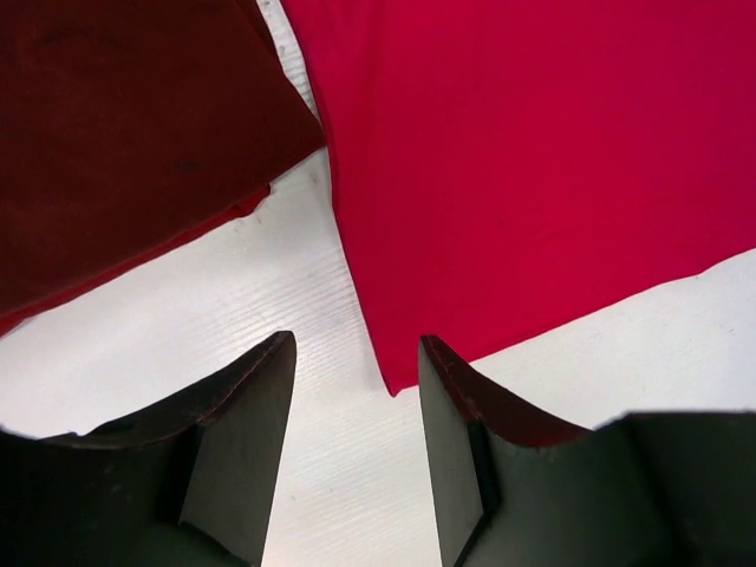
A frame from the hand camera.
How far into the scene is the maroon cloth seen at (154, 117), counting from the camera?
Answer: Approximately 183 millimeters
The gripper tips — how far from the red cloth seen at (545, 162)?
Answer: Approximately 178 millimeters
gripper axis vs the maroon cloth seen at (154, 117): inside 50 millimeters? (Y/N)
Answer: N
